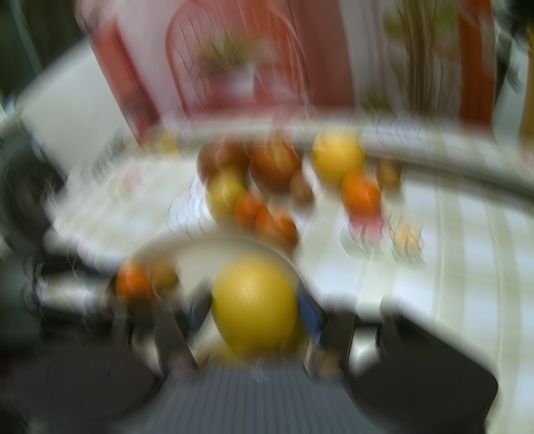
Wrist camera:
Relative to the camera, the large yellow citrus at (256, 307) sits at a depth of 12 centimeters.
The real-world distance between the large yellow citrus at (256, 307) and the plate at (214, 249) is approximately 13 centimeters.
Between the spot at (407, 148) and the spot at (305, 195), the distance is 14 centimeters.
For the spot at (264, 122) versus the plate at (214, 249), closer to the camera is the plate at (214, 249).
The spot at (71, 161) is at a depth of 119 centimeters.
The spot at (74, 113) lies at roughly 102 centimeters from the camera.
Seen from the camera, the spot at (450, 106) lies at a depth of 40 centimeters.
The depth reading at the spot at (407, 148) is 24 centimeters.
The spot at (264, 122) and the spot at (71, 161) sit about 141 centimeters from each other.
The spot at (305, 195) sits 25 centimeters from the camera.
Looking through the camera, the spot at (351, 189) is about 22 centimeters away.
